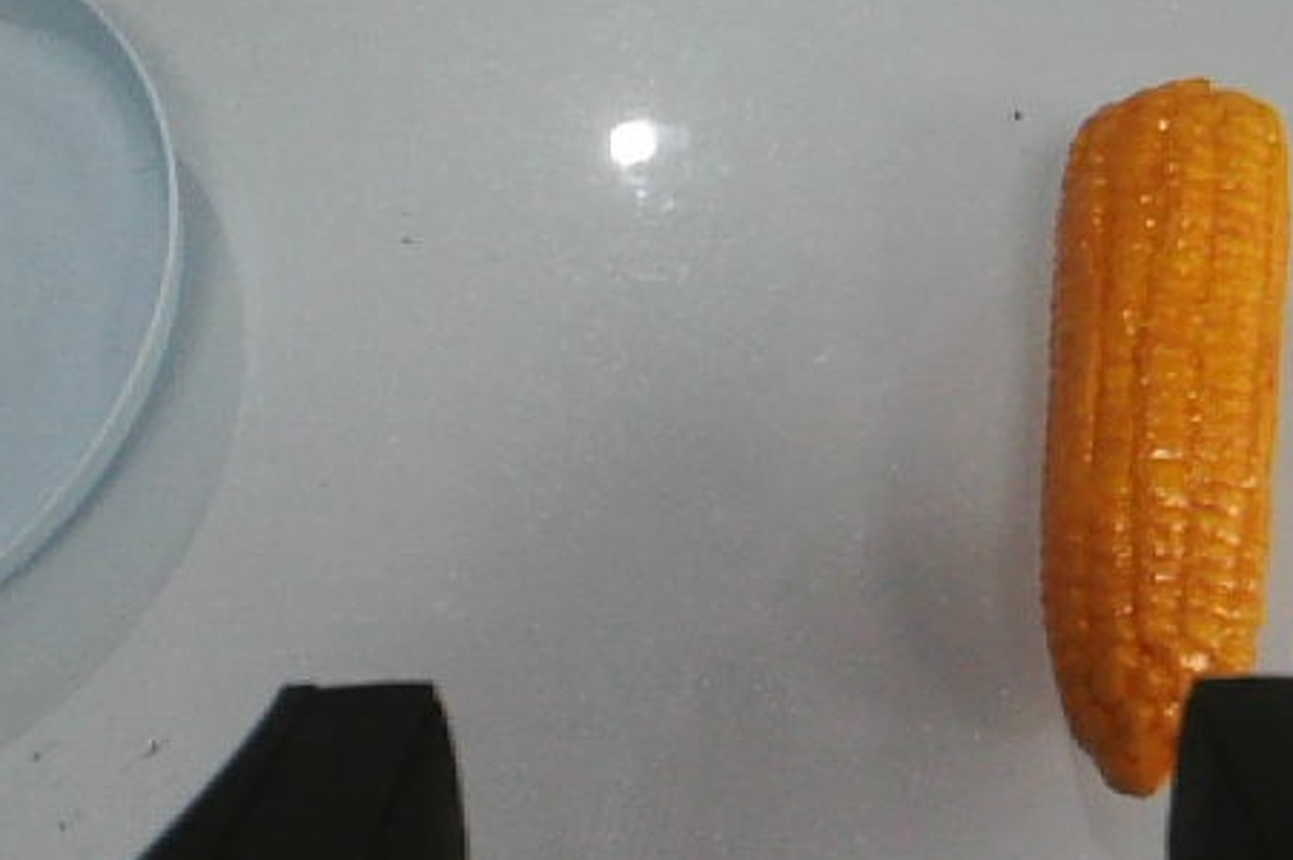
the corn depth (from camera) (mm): 258
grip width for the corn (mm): 39
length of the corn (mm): 134
